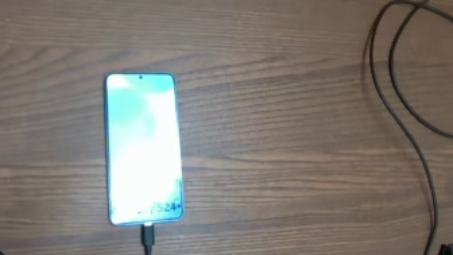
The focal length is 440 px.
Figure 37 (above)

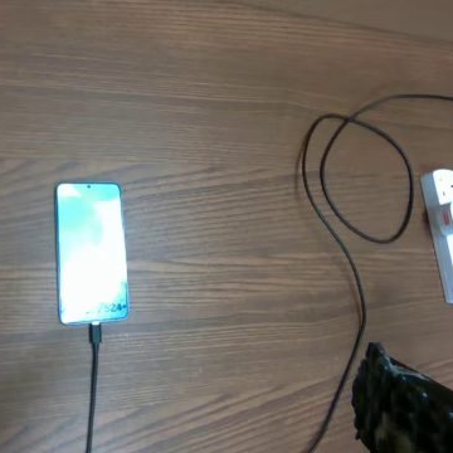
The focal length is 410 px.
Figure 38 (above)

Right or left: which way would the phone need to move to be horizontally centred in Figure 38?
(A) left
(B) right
(B)
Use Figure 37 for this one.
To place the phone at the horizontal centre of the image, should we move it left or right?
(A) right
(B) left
(A)
